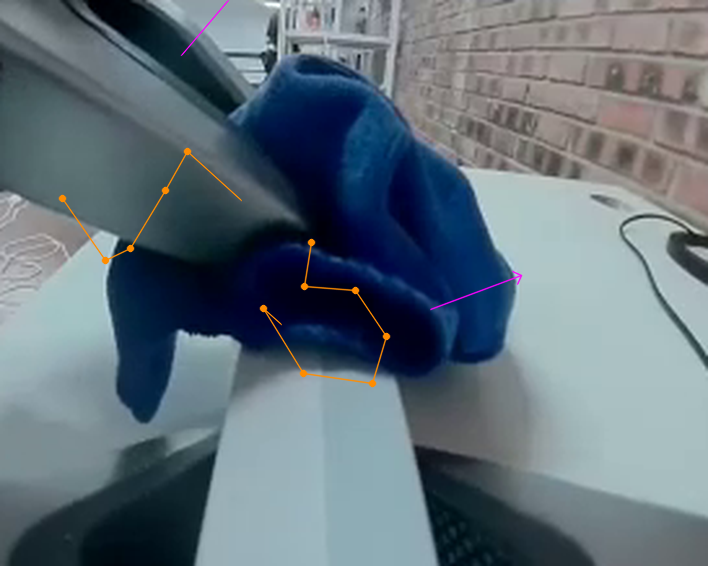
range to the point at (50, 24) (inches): 2
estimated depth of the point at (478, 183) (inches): 17
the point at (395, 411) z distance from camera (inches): 3
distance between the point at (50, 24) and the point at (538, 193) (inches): 19
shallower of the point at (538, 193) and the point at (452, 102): point at (538, 193)
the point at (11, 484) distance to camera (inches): 3
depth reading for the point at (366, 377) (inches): 3
